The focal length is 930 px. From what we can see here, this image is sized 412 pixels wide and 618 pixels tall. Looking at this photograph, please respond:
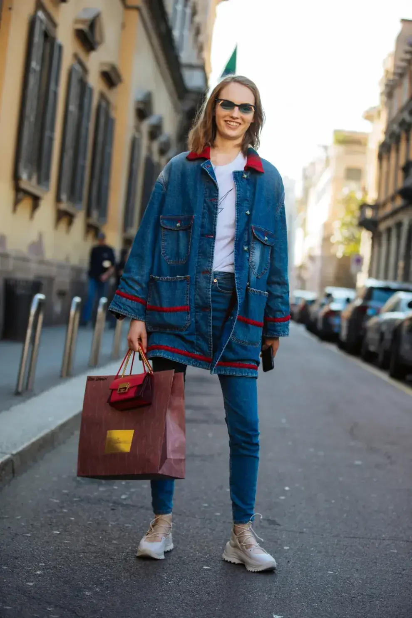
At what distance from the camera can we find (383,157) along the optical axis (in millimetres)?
48688

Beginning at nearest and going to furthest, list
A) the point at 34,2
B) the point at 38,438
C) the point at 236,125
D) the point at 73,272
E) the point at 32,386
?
the point at 236,125 → the point at 38,438 → the point at 32,386 → the point at 34,2 → the point at 73,272

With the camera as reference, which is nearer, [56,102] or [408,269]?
[56,102]

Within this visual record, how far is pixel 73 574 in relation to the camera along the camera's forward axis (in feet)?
11.8

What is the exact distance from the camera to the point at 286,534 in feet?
14.8

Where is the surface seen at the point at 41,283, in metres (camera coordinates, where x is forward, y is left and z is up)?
(12.19, 2.15, 0.34)

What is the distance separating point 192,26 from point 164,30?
10769mm

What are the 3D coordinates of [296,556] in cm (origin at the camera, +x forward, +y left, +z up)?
(411, -40, -109)

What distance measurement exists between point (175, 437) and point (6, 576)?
0.82 m

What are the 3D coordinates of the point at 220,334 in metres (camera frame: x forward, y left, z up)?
(3.85, -0.06, -0.11)

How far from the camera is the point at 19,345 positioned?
1154 cm

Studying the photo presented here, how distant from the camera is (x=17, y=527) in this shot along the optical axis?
14.0 ft

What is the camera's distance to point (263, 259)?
387 centimetres

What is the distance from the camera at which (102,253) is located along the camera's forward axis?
1744 centimetres

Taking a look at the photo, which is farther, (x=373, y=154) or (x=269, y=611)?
(x=373, y=154)

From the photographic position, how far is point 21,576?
11.6 feet

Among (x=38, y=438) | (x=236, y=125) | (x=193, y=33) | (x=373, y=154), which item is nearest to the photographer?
(x=236, y=125)

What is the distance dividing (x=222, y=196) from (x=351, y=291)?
28603 millimetres

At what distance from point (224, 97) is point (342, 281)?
70.3 meters

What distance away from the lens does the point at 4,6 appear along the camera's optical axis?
37.7ft

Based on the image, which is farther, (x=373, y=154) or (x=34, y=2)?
(x=373, y=154)

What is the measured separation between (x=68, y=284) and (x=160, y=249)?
13133mm

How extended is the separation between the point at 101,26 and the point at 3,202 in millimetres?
5996
